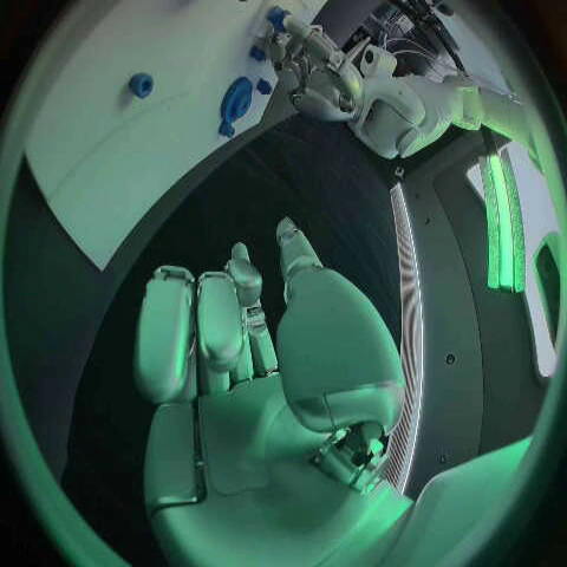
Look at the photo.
Give me the range from the camera to pixel (349, 194). [feet] Leave out the unit.
4.2
Does pixel (338, 148) lie beyond 9ft of the camera? (Y/N)
N.
Which lies at the greater depth: pixel (357, 195) or pixel (161, 186)?
pixel (357, 195)
How much distance separates the camera from pixel (327, 139), in feet? Leave out the unit.
4.6
Estimate depth: pixel (197, 143). [feet] Leave out the unit.
0.6
In this picture, how far from the camera is pixel (393, 206), in feet? Leave out the unit.
6.6
Say how far pixel (327, 139) is from pixel (349, 194). [feet] Leave out the unit.
1.9
Pixel (197, 143) to pixel (393, 206), how far, in feet? Leave out the unit.
9.1
